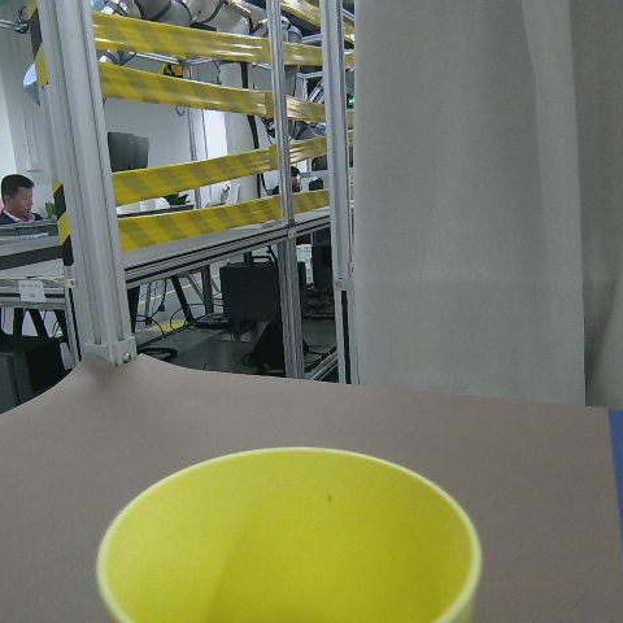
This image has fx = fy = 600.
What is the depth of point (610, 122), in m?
0.82
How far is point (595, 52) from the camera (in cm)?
80.8
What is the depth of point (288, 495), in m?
0.15
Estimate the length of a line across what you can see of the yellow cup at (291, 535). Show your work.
Real span ~ 7.6 cm
Edge pixels: (104, 535), (475, 535)
Span in pixels = 475 - 104 = 371 px
